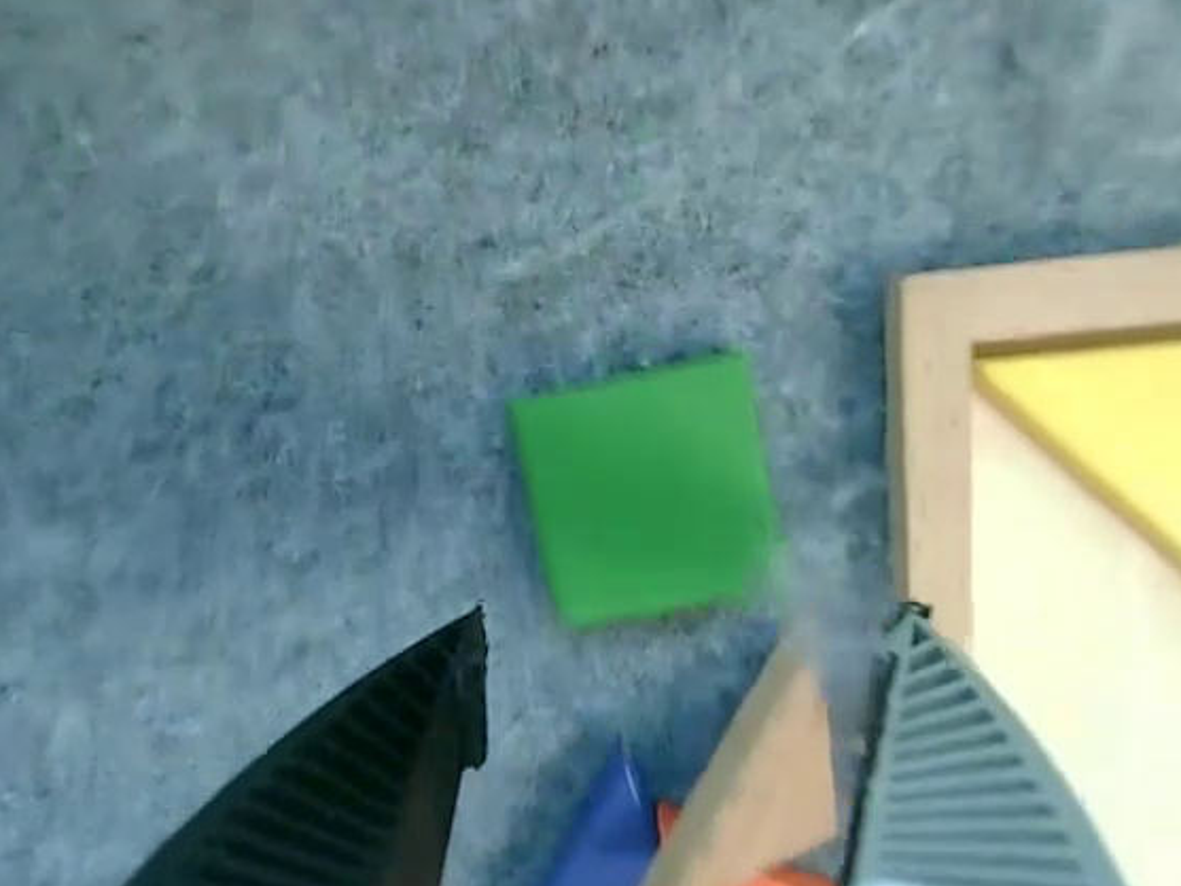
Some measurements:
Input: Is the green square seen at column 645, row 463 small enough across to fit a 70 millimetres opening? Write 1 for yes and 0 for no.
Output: 1
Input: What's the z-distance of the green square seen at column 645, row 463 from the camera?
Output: 0.139 metres.
